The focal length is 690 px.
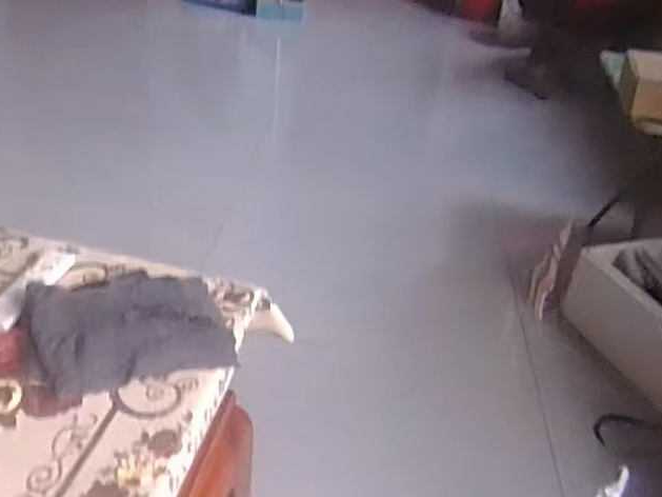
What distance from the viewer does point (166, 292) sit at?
2.483 ft

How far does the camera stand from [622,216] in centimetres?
221.1

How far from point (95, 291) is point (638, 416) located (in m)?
1.276

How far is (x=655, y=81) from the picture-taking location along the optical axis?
5.024ft

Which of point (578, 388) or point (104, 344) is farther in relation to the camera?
point (578, 388)

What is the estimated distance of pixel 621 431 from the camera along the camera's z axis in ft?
5.100

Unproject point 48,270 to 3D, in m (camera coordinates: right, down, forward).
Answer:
(-0.321, 0.025, 0.780)

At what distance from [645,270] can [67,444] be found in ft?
4.817

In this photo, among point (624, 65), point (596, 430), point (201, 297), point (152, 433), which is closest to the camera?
point (152, 433)

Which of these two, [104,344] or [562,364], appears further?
[562,364]

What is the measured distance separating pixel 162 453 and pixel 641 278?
1.417 meters

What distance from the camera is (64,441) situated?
606 millimetres

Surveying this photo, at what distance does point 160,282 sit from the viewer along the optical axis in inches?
30.14

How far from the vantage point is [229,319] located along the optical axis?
2.524 ft

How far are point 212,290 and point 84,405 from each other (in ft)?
0.724

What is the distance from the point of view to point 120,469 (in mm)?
588

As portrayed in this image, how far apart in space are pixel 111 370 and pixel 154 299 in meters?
0.092

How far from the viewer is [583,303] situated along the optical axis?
68.54 inches

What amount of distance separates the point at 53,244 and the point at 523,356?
3.782 feet

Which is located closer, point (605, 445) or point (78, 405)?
point (78, 405)

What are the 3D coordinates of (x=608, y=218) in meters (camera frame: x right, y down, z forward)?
(0.911, -0.098, 2.286)

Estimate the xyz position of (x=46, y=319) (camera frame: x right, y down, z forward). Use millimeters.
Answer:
(-283, 71, 683)

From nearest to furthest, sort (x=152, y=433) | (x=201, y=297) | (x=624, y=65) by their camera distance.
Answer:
(x=152, y=433)
(x=201, y=297)
(x=624, y=65)
